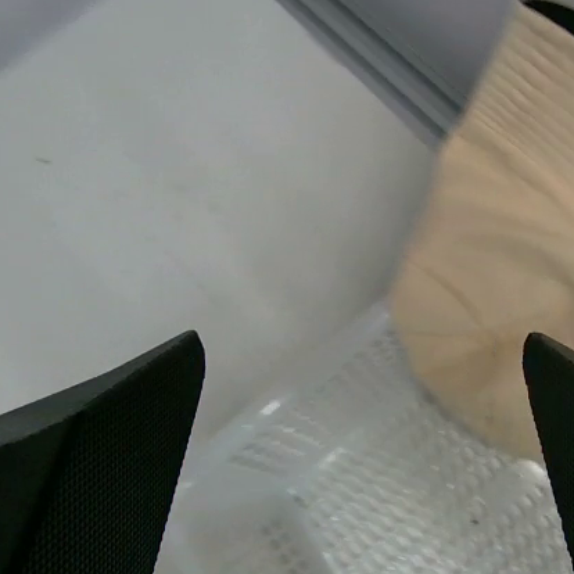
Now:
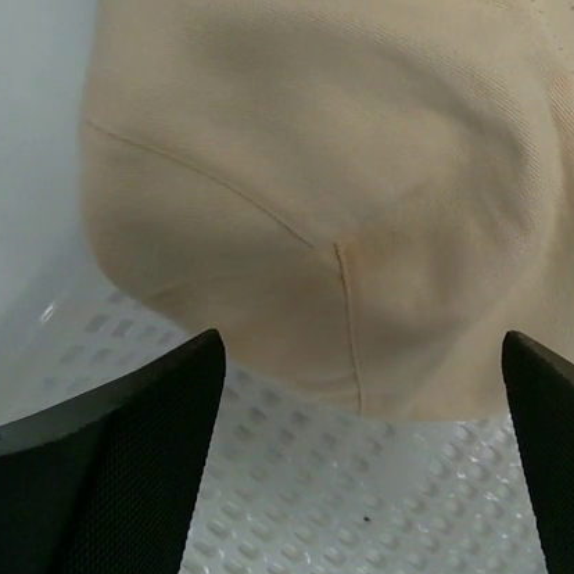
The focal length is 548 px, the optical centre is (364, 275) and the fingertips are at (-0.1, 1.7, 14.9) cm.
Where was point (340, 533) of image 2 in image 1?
[455, 526]
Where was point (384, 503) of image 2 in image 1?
[488, 514]
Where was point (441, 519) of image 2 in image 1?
[523, 537]
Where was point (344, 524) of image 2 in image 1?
[459, 521]
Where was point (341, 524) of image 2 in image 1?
[457, 520]
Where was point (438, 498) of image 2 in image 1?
[524, 521]
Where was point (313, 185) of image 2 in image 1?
[489, 299]
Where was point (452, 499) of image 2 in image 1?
[533, 525]
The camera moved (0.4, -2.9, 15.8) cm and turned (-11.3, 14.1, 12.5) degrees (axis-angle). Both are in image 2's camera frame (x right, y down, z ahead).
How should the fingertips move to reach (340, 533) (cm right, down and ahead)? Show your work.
In image 1: (455, 526)
Lens distortion: small
Without the rotation = (455, 526) rotated by (11.3, -14.1, -12.5) degrees = (355, 393)
Shift in y = 393 − 533 = -140 px
Pixels from centre = 393 − 275 = 118 px
Depth = (focal length × move down − pixels from centre × move ahead) ÷ shift = (548 × (-2.9) − 118 × 15.8) ÷ (-140) = (-1589.2 − 1864.4) ÷ (-140) = -3453.6 ÷ (-140) = 24.7 cm
Right of the camera = (x − centre x) × depth ÷ focal length = (340 − 364) × 24.7 ÷ 548 = -1.1 cm
Down from the camera = (y − centre y) × depth ÷ focal length = (533 − 275) × 24.7 ÷ 548 = 11.6 cm
Offset = (right, down, depth) − fingertips = (-1.1, 11.6, 24.7) − (-0.1, 1.7, 14.9) = (-1.0, 9.9, 9.8) cm
Would the fingertips close on that exact spot? no
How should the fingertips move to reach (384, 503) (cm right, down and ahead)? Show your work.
In image 1: (488, 514)
Lens distortion: small
Without the rotation = (488, 514) rotated by (11.3, -14.1, -12.5) degrees = (382, 374)
Shift in y = 374 − 503 = -129 px
Pixels from centre = 374 − 275 = 99 px
Depth = (focal length × move down − pixels from centre × move ahead) ÷ shift = (548 × (-2.9) − 99 × 15.8) ÷ (-129) = (-1589.2 − 1564.2) ÷ (-129) = -3153.4 ÷ (-129) = 24.4 cm
Right of the camera = (x − centre x) × depth ÷ focal length = (384 − 364) × 24.4 ÷ 548 = 0.9 cm
Down from the camera = (y − centre y) × depth ÷ focal length = (503 − 275) × 24.4 ÷ 548 = 10.2 cm
Offset = (right, down, depth) − fingertips = (0.9, 10.2, 24.4) − (-0.1, 1.7, 14.9) = (1.0, 8.5, 9.5) cm
Would the fingertips close on that exact spot? no
